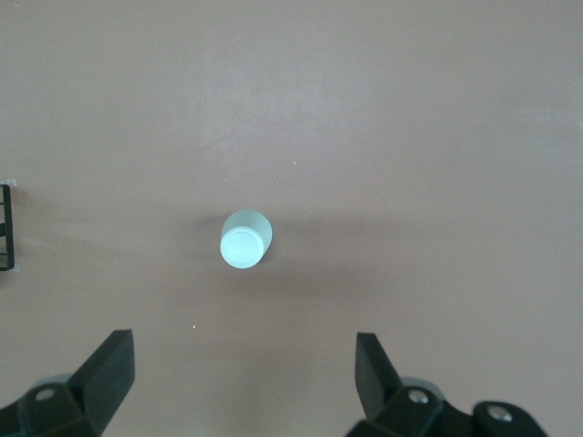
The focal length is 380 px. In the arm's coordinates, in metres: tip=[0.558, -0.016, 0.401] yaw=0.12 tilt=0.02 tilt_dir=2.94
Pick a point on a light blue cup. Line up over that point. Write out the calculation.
Light blue cup: pixel (248, 232)
Going straight down, the gripper lands at: (269, 214)
Error right in the picture: about -0.026 m
Error up in the picture: about -0.011 m
Picture right, in the arm's axes = (cos(yaw), sin(yaw)) = (cos(0.12), sin(0.12)) = (0.993, 0.120)
Picture up, in the arm's axes = (-sin(yaw), cos(yaw)) = (-0.120, 0.993)
Move = error right * picture right + error up * picture up = -0.026 * (0.993, 0.120) + (-0.011) * (-0.120, 0.993) = (-0.024, -0.014) m
Target = tip + move = (0.558, -0.016) + (-0.024, -0.014) = (0.534, -0.030) m
Distance to move = sqrt((-0.024)^2 + (-0.014)^2) = 0.028 m
Lined up before moving (within 0.02 m)? 0.028 >= 0.02, so no
